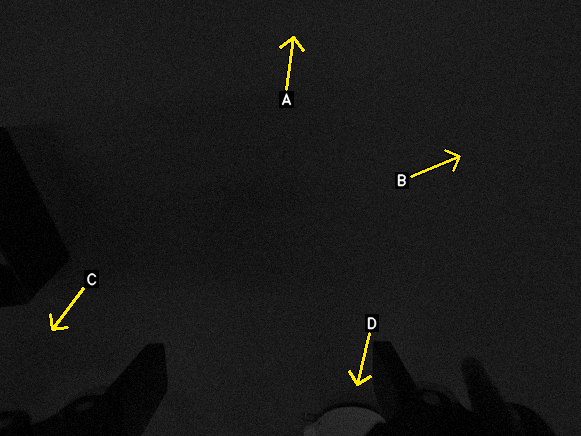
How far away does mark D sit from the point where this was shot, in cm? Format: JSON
{"estimate_cm": 63.4}

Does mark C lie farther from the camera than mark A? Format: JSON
{"estimate": true}

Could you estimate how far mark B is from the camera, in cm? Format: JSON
{"estimate_cm": 45.1}

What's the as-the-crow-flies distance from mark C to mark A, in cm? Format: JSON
{"estimate_cm": 65.7}

